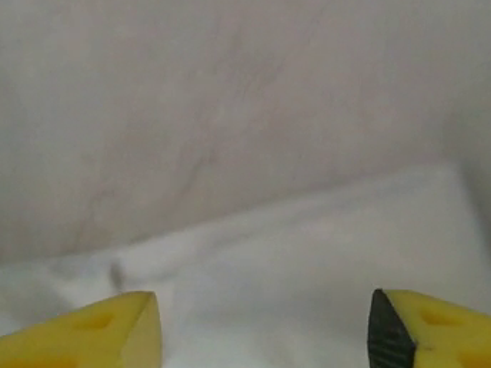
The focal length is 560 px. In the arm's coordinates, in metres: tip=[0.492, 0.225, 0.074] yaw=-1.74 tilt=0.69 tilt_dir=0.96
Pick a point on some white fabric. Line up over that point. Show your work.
White fabric: at (264, 291)
Spot straight below the gripper: (404, 216)
Offset right in the picture: about -0.044 m
Offset up in the picture: about -0.034 m
Picture right, in the arm's axes = (cos(yaw), sin(yaw)) = (cos(-1.74), sin(-1.74)) = (-0.168, -0.986)
Picture up, in the arm's axes = (-sin(yaw), cos(yaw)) = (0.986, -0.168)
Move = offset right * picture right + offset up * picture up = -0.044 * (-0.168, -0.986) + (-0.034) * (0.986, -0.168) = (-0.026, 0.049) m
New position = tip + move = (0.492, 0.225) + (-0.026, 0.049) = (0.466, 0.274) m
Distance to move = sqrt((-0.026)^2 + 0.049^2) = 0.055 m
Lined up to begin with (within 0.02 m)? 0.055 >= 0.02, so no
